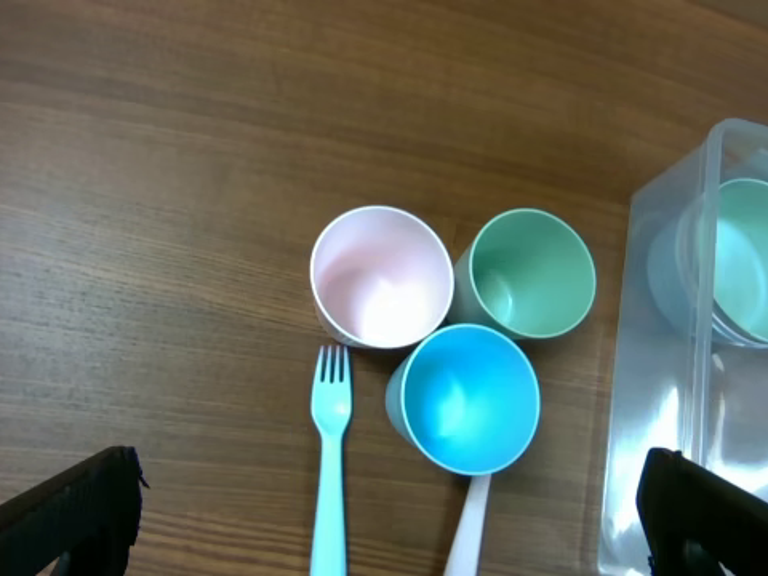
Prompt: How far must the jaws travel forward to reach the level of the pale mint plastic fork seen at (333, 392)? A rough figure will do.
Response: Approximately 0.19 m.

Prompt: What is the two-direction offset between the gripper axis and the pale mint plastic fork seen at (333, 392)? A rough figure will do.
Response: It's 0.04 m to the left and 0.13 m down.

